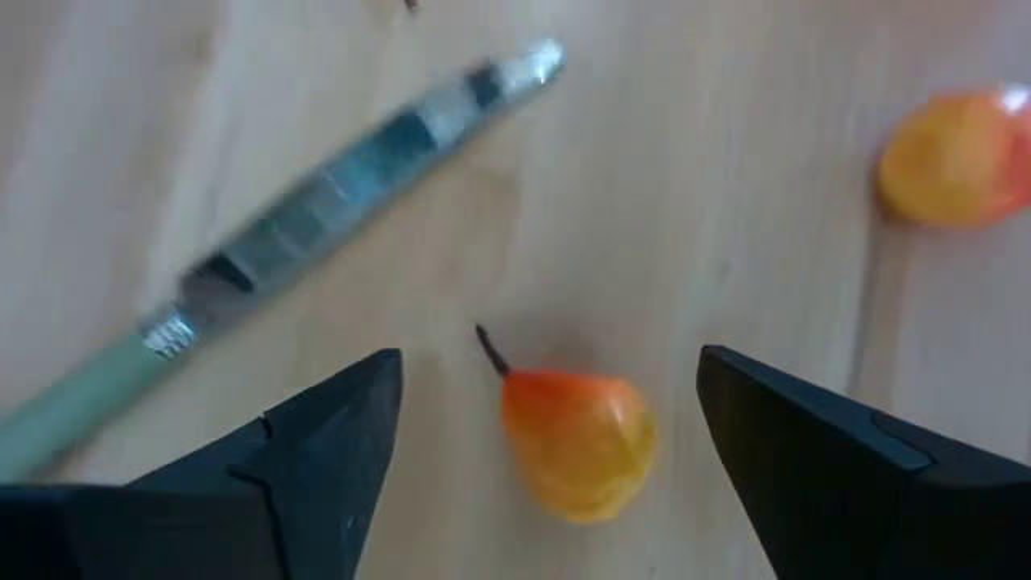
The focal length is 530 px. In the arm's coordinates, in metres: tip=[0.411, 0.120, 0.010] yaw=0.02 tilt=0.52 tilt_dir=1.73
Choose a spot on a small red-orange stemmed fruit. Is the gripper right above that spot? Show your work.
Small red-orange stemmed fruit: pixel (577, 418)
Going straight down, the gripper lands at: (562, 376)
Gap right in the picture ≈ 0.003 m
Gap up in the picture ≈ -0.008 m
Picture right, in the arm's axes = (cos(yaw), sin(yaw)) = (cos(0.02), sin(0.02)) = (1.000, 0.020)
Picture up, in the arm's axes = (-sin(yaw), cos(yaw)) = (-0.020, 1.000)
Move = gap right × picture right + gap up × picture up = 0.003 × (1.000, 0.020) + (-0.008) × (-0.020, 1.000) = (0.003, -0.008) m
Target = tip + move = (0.411, 0.120) + (0.003, -0.008) = (0.414, 0.112) m
Distance to move = √(0.003² + (-0.008)²) = 0.009 m
Lined up (within 0.02 m)? 0.009 < 0.02, so yes
